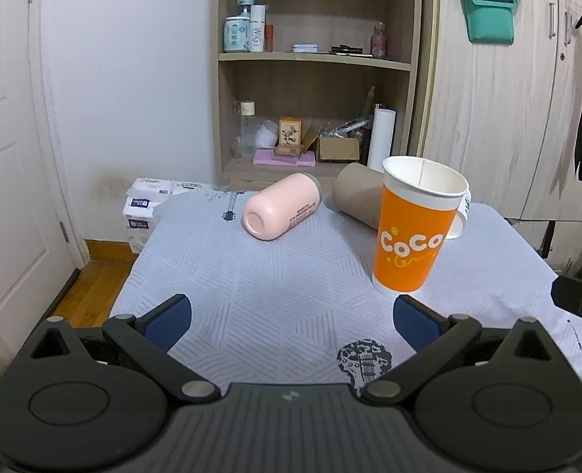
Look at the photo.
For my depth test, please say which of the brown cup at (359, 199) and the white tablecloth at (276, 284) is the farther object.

the brown cup

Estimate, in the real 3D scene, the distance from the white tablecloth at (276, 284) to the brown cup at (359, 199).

about 0.170m

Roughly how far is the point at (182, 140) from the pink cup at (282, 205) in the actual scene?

about 0.880m

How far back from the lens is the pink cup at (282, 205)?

about 0.385m

